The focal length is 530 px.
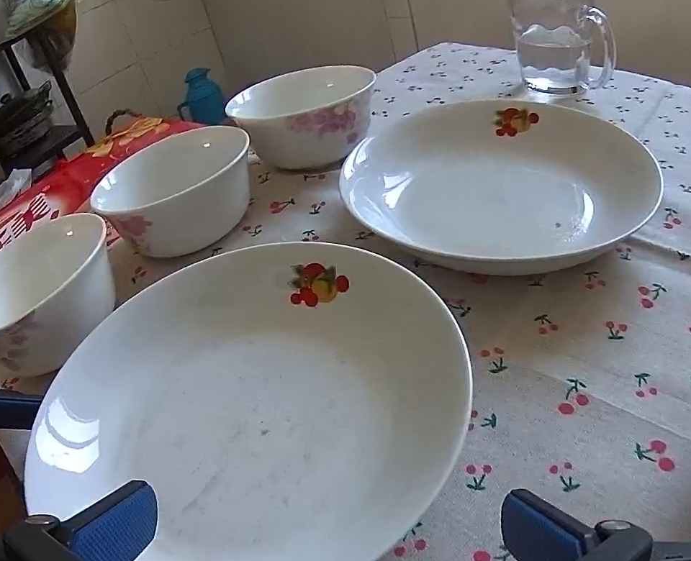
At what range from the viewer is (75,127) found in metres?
1.27

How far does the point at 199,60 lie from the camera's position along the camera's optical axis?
1.81 meters

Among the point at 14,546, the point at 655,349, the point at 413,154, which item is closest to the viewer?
the point at 14,546

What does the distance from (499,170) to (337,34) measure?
1336 millimetres

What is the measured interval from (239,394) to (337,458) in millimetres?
59

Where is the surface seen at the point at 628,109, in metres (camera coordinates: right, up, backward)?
(0.235, 0.152, -0.391)

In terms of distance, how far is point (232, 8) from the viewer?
1667 mm

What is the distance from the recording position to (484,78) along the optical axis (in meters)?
0.48

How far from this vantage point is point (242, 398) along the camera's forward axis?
9.05 inches

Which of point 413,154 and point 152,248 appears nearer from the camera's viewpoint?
point 152,248

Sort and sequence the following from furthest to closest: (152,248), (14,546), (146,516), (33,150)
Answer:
1. (33,150)
2. (152,248)
3. (146,516)
4. (14,546)

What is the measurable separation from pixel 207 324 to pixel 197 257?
86mm

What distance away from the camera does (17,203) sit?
0.59 m

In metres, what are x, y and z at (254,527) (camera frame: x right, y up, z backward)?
(-0.033, -0.089, -0.178)

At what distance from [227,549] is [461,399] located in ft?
0.32

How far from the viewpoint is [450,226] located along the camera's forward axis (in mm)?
299

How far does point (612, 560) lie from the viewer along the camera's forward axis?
0.07m

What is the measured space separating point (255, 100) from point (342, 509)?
326 millimetres

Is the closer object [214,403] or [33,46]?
[214,403]

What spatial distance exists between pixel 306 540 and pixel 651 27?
118.1cm

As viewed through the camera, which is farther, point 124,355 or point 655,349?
point 124,355

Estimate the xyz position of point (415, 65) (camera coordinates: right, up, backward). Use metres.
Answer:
(0.075, 0.235, -0.544)

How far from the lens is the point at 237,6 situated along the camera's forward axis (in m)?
1.65
